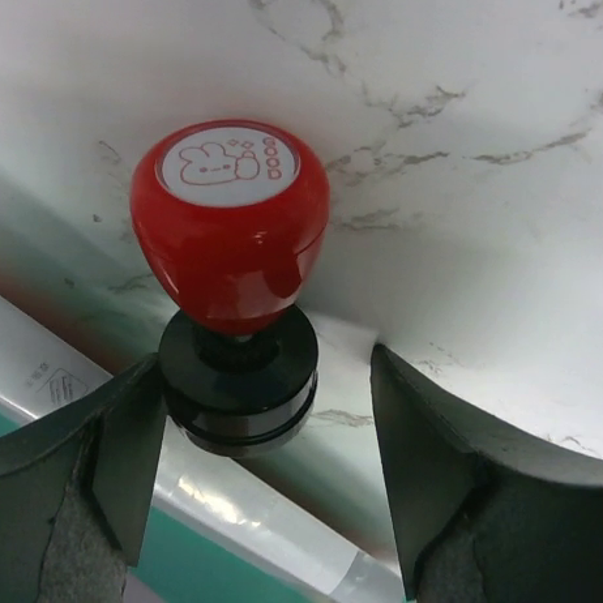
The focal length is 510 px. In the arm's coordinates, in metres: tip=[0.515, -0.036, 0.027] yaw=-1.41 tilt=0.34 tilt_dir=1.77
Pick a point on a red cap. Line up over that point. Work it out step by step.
Red cap: at (229, 192)
Going straight down, the gripper lands at: (269, 355)
Gap right in the picture ≈ -0.002 m
Gap up in the picture ≈ 0.070 m
Picture right, in the arm's axes = (cos(yaw), sin(yaw)) = (cos(-1.41), sin(-1.41)) = (0.160, -0.987)
Picture up, in the arm's axes = (-sin(yaw), cos(yaw)) = (0.987, 0.160)
Move = gap right × picture right + gap up × picture up = -0.002 × (0.160, -0.987) + 0.070 × (0.987, 0.160) = (0.069, 0.013) m
New position = tip + move = (0.515, -0.036) + (0.069, 0.013) = (0.584, -0.023) m
Length of the move = √(0.069² + 0.013²) = 0.070 m
Lined up to begin with (within 0.02 m)? 0.070 ≥ 0.02, so no
